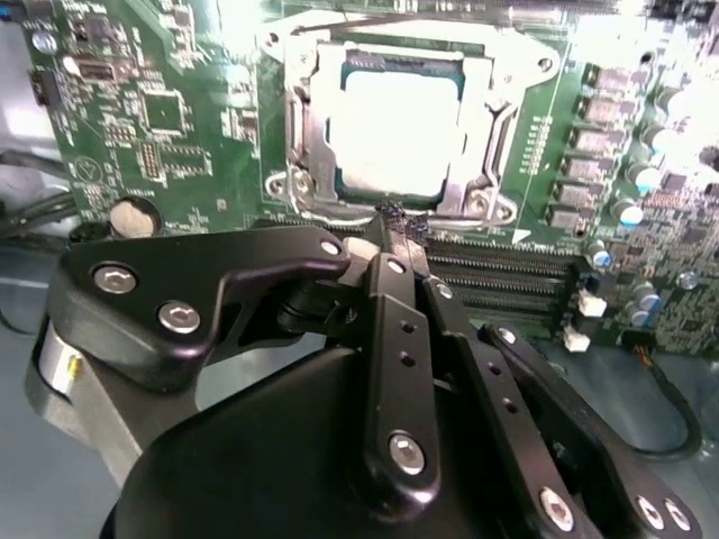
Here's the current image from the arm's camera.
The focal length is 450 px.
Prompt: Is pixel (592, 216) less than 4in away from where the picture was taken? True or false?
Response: False.

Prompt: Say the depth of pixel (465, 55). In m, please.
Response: Approximately 0.147m.

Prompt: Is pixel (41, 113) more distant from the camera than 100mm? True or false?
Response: True.

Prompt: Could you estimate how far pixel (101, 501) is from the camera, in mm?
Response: Approximately 138mm.

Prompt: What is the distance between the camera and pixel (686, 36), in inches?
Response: Approximately 5.5in.

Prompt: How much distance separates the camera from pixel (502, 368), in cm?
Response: Approximately 9.5cm.

